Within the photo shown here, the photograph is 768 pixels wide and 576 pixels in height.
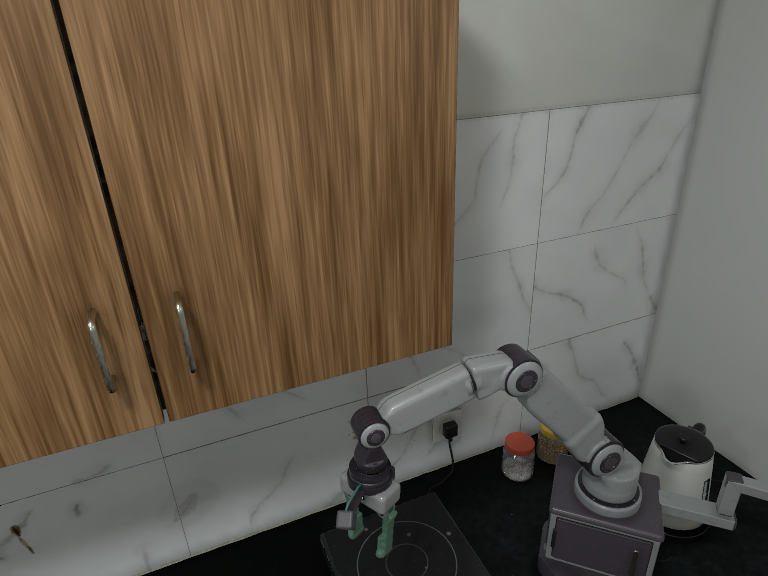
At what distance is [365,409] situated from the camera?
788mm

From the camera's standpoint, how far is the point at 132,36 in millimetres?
555

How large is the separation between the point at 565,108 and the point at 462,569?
0.992 meters

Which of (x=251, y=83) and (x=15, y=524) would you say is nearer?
(x=251, y=83)

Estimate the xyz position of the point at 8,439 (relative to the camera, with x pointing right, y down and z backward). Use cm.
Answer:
(-46.2, 18.6, -66.5)

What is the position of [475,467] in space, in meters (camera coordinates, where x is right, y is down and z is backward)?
(0.245, 0.481, -1.449)

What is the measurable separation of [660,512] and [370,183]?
85.1 cm

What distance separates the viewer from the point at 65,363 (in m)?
0.657

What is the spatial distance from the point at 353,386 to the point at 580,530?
54.4 centimetres

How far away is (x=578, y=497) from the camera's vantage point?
3.499ft

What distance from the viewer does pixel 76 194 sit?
0.591 m

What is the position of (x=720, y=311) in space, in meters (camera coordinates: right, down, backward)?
(0.856, 0.060, -1.376)

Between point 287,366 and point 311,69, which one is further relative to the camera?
point 287,366

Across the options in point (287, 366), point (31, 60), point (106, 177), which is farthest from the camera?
point (287, 366)

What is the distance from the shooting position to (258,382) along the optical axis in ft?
2.544

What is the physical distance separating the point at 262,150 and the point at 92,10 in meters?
0.213

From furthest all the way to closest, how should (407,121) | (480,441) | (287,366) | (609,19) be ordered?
(480,441), (609,19), (287,366), (407,121)

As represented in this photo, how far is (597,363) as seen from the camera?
154.9cm

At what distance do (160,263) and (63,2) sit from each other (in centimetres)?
28.2

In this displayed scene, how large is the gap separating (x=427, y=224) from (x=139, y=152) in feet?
1.268

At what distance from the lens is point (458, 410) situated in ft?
4.542

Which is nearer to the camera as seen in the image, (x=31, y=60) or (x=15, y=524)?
(x=31, y=60)

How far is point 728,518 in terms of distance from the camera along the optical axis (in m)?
1.019
